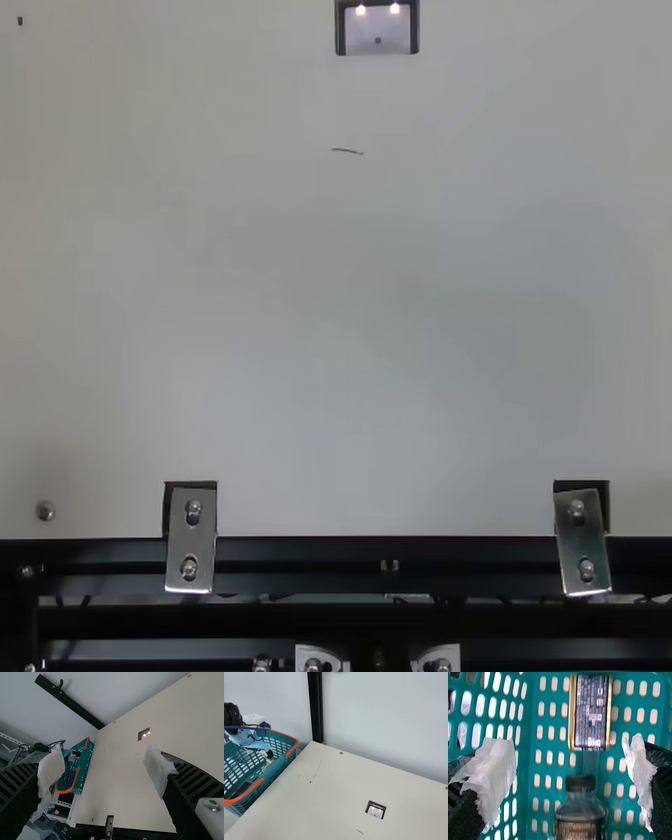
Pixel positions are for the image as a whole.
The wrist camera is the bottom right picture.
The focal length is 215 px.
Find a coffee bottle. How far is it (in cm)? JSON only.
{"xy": [581, 838], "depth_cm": 24.9}
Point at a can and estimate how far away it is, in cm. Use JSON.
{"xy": [590, 712], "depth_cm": 25.7}
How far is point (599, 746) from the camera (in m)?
0.260
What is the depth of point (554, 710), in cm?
31.5
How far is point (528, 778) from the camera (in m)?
0.329
